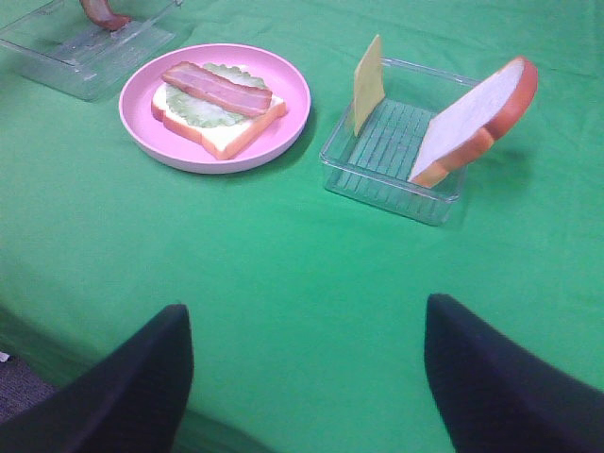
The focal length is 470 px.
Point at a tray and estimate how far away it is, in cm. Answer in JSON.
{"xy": [389, 151], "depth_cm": 51.6}
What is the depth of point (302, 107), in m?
0.528
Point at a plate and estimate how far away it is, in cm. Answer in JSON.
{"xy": [166, 146], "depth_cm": 49.7}
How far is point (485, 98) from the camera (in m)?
0.439
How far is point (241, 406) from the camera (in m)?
0.340
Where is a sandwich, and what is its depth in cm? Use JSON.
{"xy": [217, 106], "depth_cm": 50.7}
